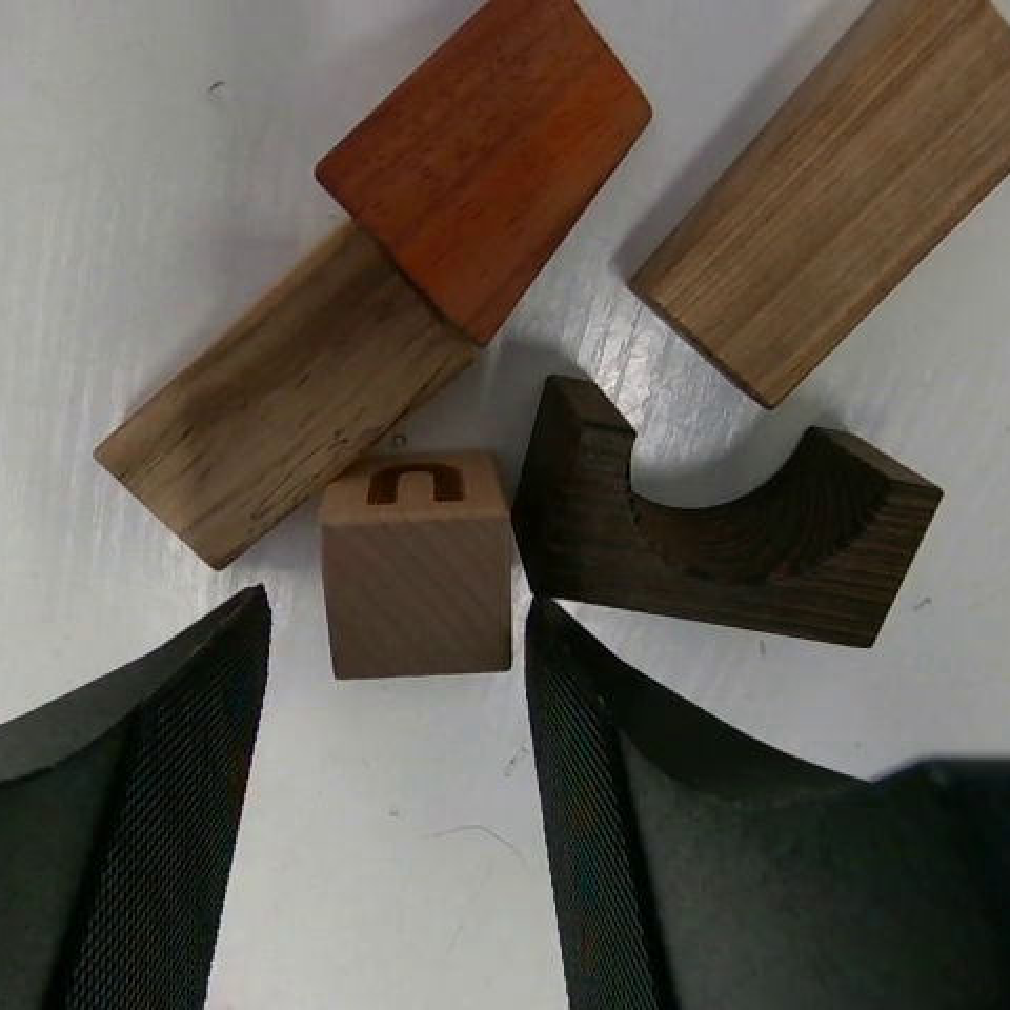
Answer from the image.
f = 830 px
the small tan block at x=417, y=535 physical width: 2.9 cm
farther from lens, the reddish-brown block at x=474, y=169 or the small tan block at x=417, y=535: The small tan block
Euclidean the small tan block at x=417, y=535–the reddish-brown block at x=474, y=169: 5.2 cm
